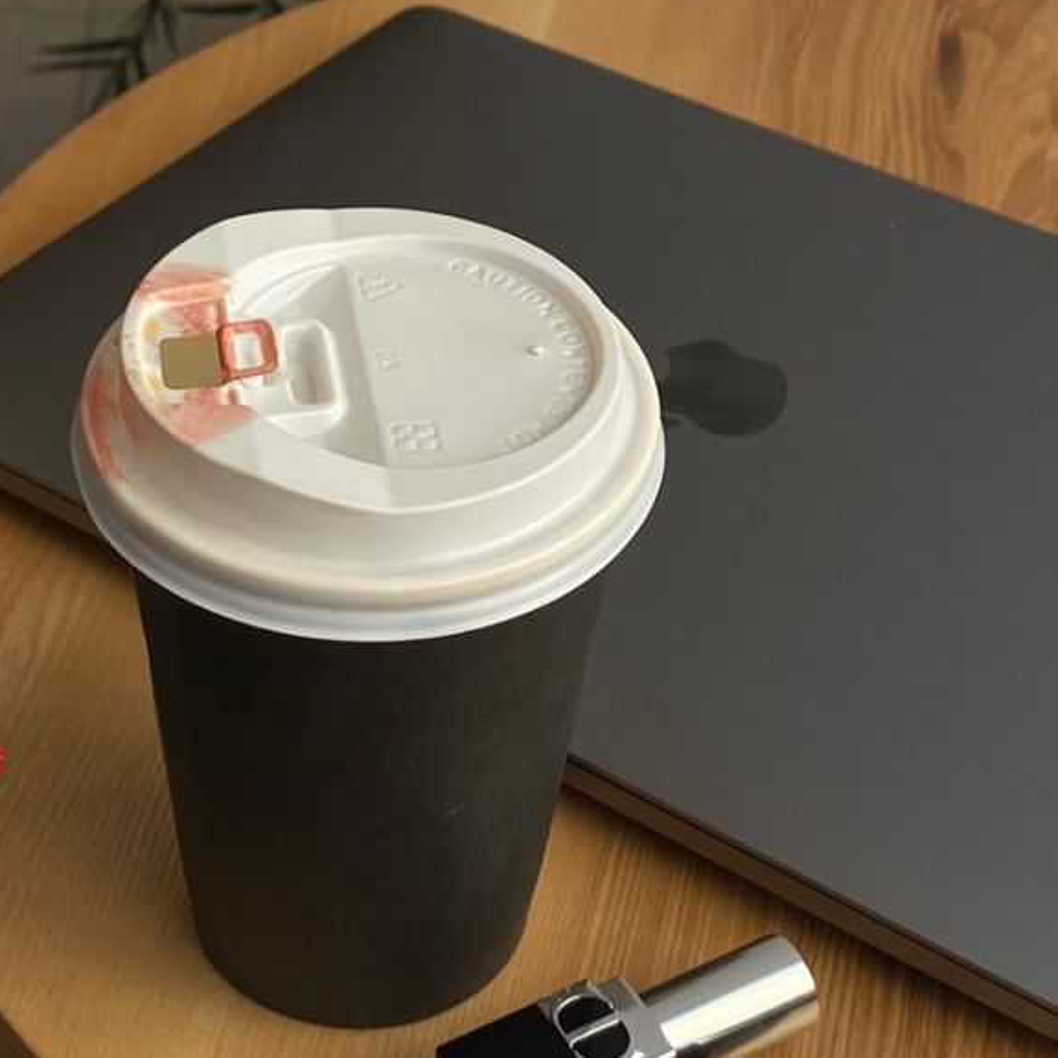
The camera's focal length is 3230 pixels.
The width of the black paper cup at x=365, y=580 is 7 centimeters.
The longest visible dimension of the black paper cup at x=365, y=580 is 13 centimeters.
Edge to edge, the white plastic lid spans 9 centimeters.
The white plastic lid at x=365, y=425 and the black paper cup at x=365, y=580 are 3 centimeters apart.
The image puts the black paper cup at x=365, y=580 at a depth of 49 centimeters.
